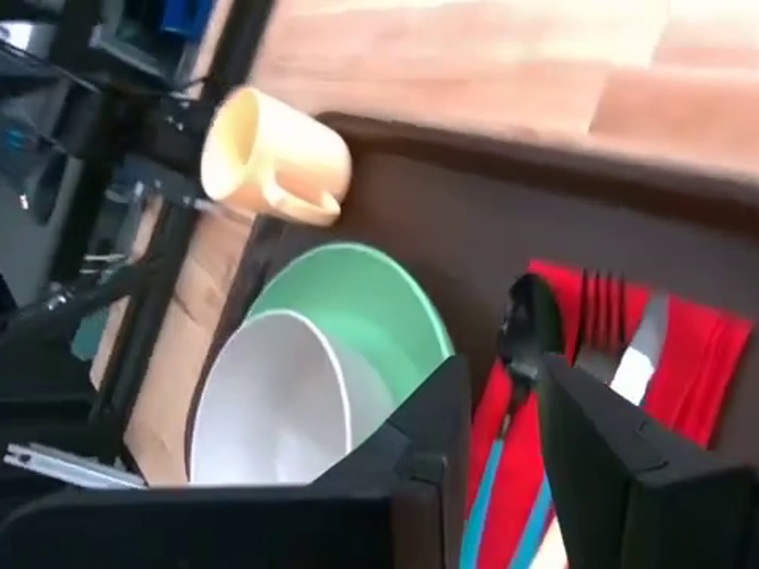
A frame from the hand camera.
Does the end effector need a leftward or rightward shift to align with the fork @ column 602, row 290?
right

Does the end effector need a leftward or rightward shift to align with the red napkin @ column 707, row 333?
right

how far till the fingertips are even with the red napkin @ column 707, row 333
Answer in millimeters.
107

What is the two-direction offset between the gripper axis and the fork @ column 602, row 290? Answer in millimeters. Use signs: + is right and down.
(66, 38)

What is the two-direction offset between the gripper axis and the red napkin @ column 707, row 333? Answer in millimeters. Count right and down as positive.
(101, 43)

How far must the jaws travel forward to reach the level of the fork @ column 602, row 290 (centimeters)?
14.8

